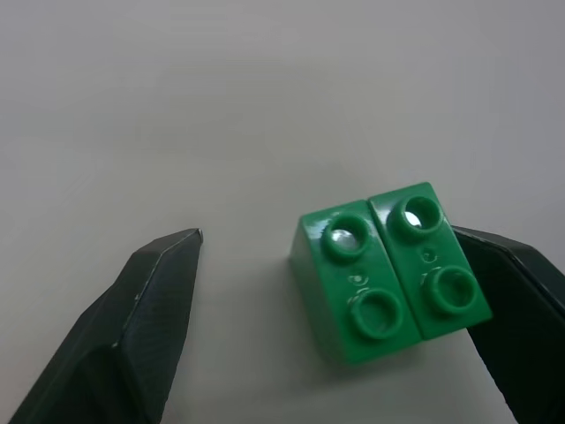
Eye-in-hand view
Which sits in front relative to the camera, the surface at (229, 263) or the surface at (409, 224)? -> The surface at (409, 224) is nearer the lens.
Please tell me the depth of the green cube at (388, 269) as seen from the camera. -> Roughly 7.5 cm from the viewpoint.
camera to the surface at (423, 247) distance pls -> Depth: 7.7 cm.
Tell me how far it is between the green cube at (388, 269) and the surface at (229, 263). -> ~4.5 cm
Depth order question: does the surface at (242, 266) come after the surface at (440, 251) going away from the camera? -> Yes.
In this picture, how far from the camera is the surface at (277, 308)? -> Close to 9.6 cm.
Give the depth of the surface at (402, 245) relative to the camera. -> Approximately 7.7 cm.
